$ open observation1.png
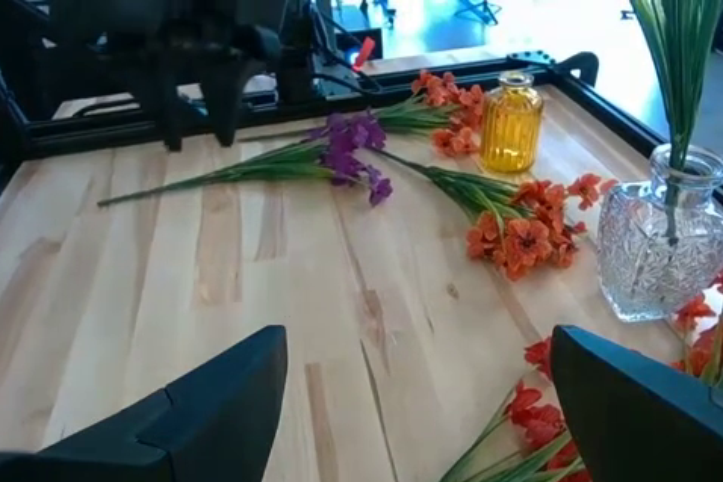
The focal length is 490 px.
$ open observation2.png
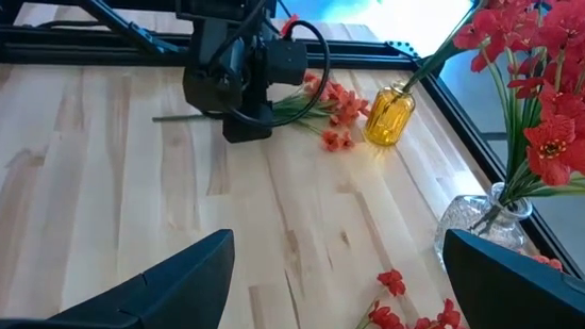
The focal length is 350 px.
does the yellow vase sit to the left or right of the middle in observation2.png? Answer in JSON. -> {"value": "right"}
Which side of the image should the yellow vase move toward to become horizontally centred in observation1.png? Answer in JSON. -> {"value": "left"}
